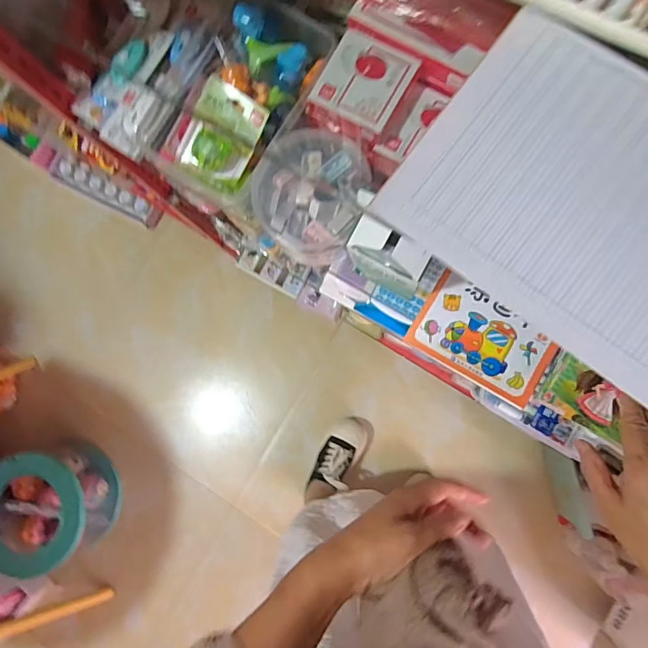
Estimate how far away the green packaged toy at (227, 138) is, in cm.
47.3
